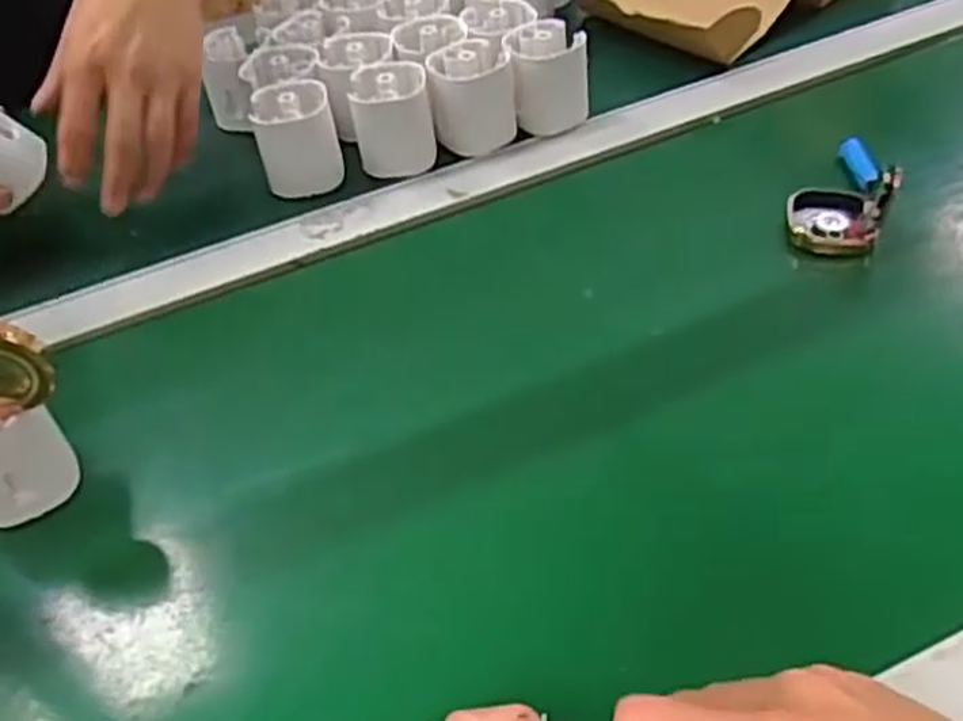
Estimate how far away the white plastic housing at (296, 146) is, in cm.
69.6
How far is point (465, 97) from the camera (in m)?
0.69
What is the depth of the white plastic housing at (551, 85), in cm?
72.3
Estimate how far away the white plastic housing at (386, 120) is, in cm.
70.5
